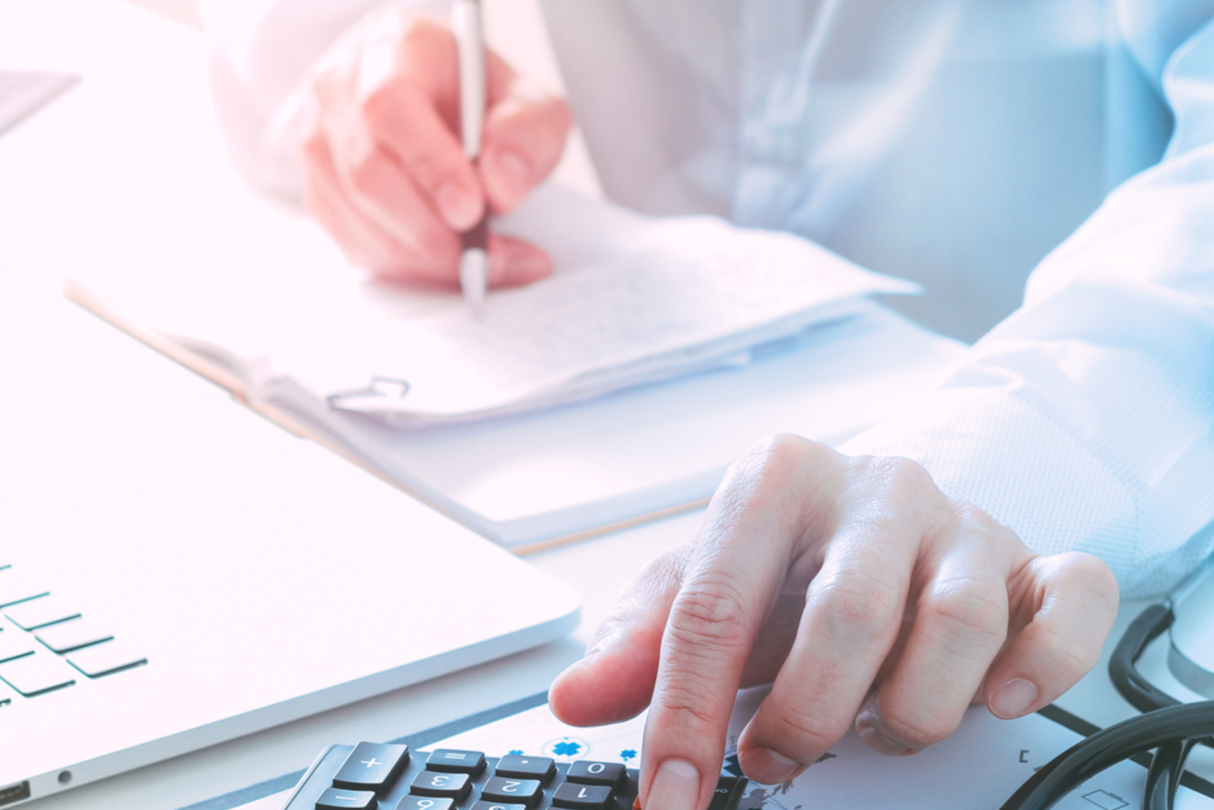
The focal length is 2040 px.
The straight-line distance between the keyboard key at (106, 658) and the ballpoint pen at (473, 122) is 37 cm.
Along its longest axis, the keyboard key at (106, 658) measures 2 cm.
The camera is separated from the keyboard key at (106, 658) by 51 cm.
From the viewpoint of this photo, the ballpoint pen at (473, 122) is 82 cm away.
